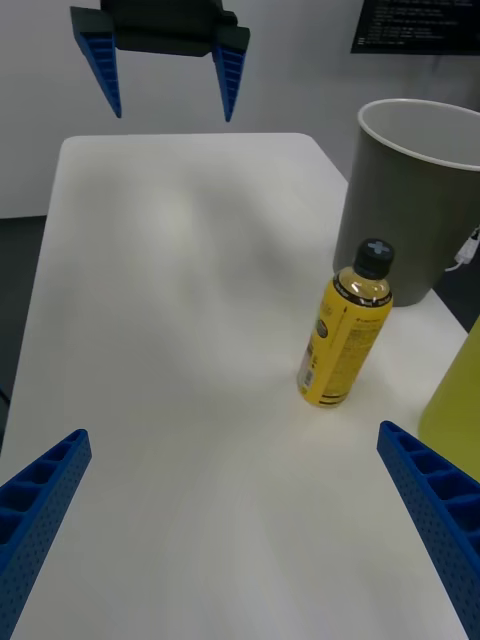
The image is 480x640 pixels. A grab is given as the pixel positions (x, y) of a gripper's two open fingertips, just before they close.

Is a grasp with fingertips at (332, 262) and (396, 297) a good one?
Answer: Yes

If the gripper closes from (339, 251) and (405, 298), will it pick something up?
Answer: Yes

